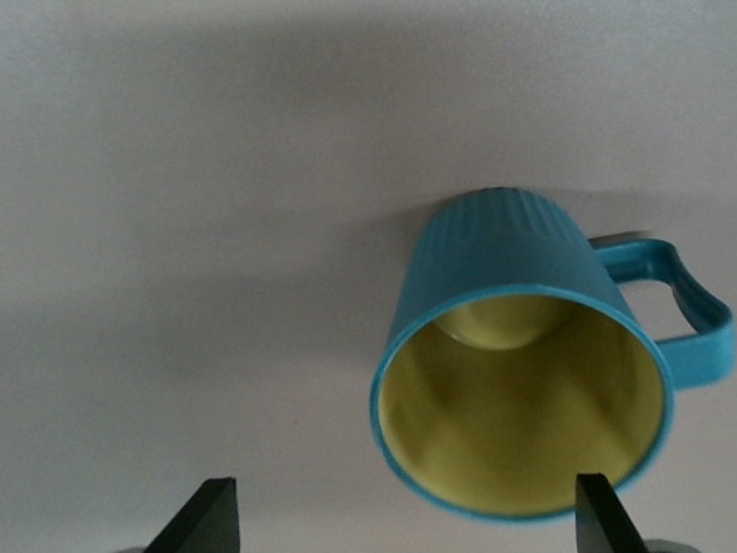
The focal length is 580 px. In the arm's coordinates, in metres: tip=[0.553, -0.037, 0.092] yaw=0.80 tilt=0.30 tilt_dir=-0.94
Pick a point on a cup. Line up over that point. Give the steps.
Cup: pixel (522, 378)
Where the gripper would land: (412, 454)
Offset right in the image ≈ 0.038 m
Offset up in the image ≈ -0.010 m (measured in the arm's xy plane; from this camera angle, the point appears above the landing spot)
Image right, in the arm's axes = (cos(yaw), sin(yaw)) = (cos(0.80), sin(0.80)) = (0.697, 0.717)
Image up, in the arm's axes = (-sin(yaw), cos(yaw)) = (-0.717, 0.697)
Move = offset right × image right + offset up × image up = 0.038 × (0.697, 0.717) + (-0.010) × (-0.717, 0.697) = (0.034, 0.020) m
Goal = tip + move = (0.553, -0.037) + (0.034, 0.020) = (0.587, -0.017) m
Distance to move = √(0.034² + 0.020²) = 0.039 m
Lined up before the move (within 0.02 m)? 0.039 ≥ 0.02, so no
